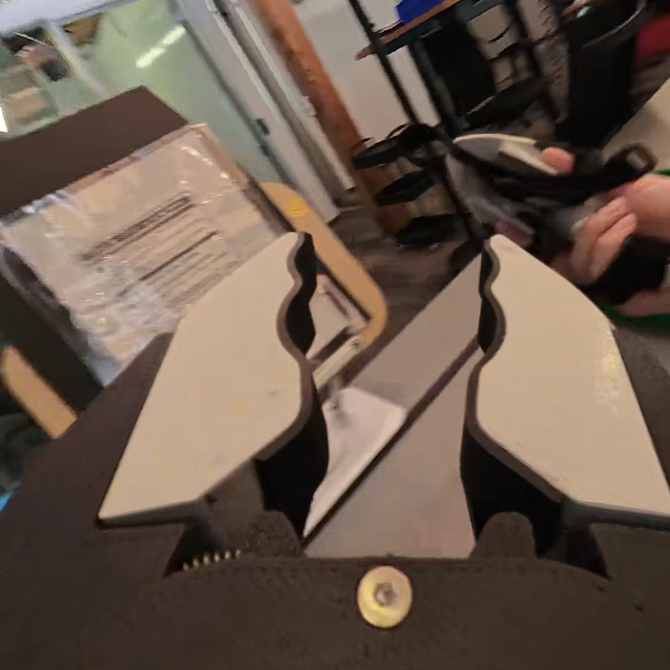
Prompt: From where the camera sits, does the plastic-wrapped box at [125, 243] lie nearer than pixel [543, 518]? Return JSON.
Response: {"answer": false}

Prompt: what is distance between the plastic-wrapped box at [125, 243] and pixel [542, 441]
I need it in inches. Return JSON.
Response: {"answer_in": 20.0}

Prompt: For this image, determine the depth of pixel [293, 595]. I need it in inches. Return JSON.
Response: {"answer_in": 2.2}

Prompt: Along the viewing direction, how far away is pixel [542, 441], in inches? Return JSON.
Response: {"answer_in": 2.7}

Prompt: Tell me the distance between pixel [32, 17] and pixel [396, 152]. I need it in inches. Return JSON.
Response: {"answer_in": 108.5}

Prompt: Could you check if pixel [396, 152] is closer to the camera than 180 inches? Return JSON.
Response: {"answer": true}

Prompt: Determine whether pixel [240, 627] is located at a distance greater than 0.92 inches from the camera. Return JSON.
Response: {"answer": true}

